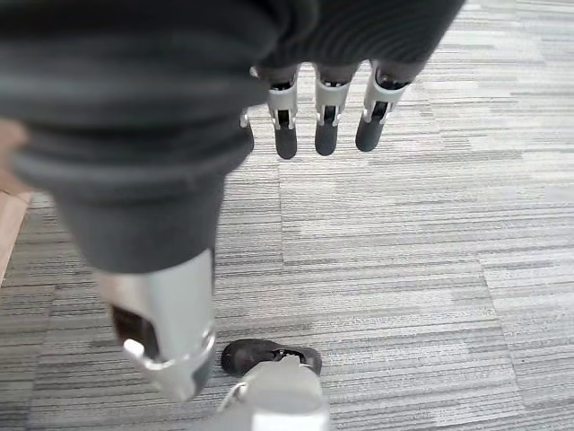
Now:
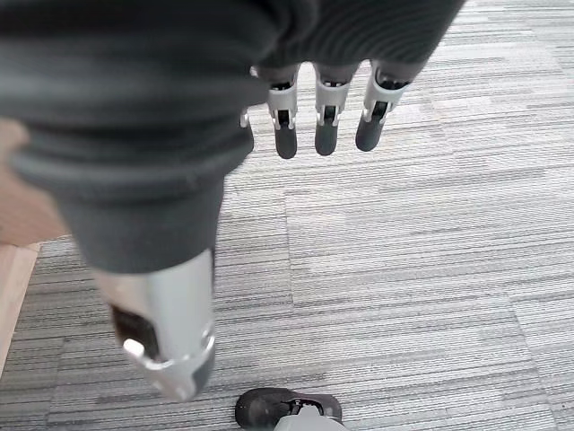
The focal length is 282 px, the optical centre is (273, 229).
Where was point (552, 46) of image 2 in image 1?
[537, 38]
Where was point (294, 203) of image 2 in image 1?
[287, 170]
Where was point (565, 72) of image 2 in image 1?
[548, 64]
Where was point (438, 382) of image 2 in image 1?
[412, 334]
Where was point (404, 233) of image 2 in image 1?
[390, 204]
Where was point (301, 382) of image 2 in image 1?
[288, 331]
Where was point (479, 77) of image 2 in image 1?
[468, 62]
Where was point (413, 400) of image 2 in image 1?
[389, 349]
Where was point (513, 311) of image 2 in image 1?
[483, 276]
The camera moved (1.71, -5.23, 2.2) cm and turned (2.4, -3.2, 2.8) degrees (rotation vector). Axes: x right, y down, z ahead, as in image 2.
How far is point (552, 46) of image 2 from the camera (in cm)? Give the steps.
Match in image 1: (537, 38)
Lens distortion: too large to triangulate
Depth by eye ≈ 78.2 cm
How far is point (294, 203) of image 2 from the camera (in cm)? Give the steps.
Match in image 1: (287, 170)
Lens distortion: small
With the camera's turn undone = (287, 170) rotated by (-2.4, 3.2, -2.8) degrees = (300, 181)
Disparity in y = 181 − 203 = -22 px
Pixels from centre = 181 − 229 = -48 px
Depth = (focal length × move down − pixels from centre × move ahead) / disparity = (282 × (-5.23) − (-48) × 2.2) / (-22) = (-1474.86 − (-105.6)) / (-22) = -1369.26 / (-22) = 62.2 cm
